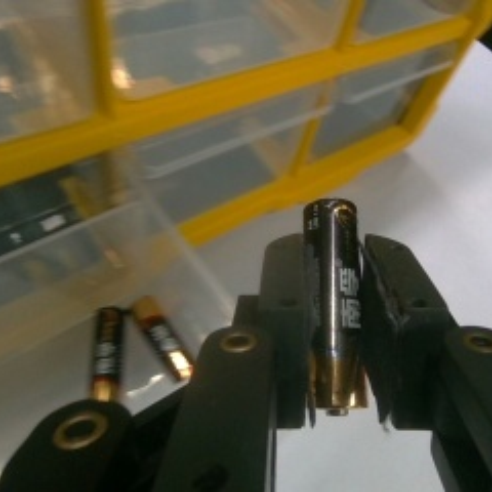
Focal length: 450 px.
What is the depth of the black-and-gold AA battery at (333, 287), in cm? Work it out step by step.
Actual size ≈ 4.3 cm
Edges: (329, 199), (340, 412)
Apparent size = √((340 − 329)² + (412 − 199)²) = 213 px
Distance from the camera = focal length × actual size ÷ apparent size = 450 × 4.3 ÷ 213 = 9.1 cm
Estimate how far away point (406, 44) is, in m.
0.257
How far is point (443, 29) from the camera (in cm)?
27.4
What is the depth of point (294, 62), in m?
0.211
